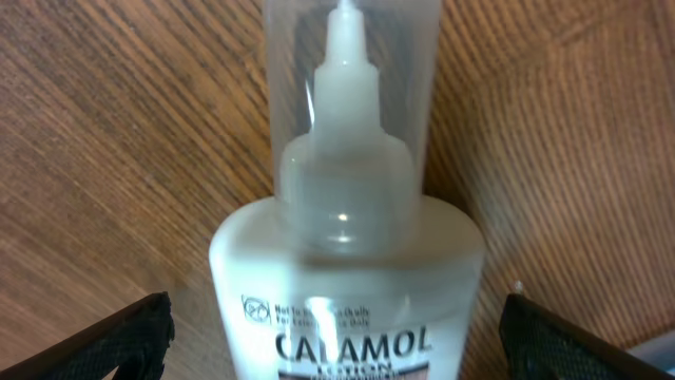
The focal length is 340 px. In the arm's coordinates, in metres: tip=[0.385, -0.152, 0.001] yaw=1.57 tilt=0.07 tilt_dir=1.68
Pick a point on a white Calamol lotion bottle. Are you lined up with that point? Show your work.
White Calamol lotion bottle: at (348, 257)
Where the gripper would land: (333, 283)
Gap right in the picture ≈ 0.002 m
Gap up in the picture ≈ 0.028 m
Picture right, in the arm's axes = (cos(yaw), sin(yaw)) = (cos(1.57), sin(1.57)) = (0.001, 1.000)
Picture up, in the arm's axes = (-sin(yaw), cos(yaw)) = (-1.000, 0.001)
Move = gap right × picture right + gap up × picture up = 0.002 × (0.001, 1.000) + 0.028 × (-1.000, 0.001) = (-0.028, 0.002) m
New position = tip + move = (0.385, -0.152) + (-0.028, 0.002) = (0.357, -0.150) m
Distance to move = √((-0.028)² + 0.002²) = 0.028 m
Lined up (within 0.02 m)? 0.028 ≥ 0.02, so no
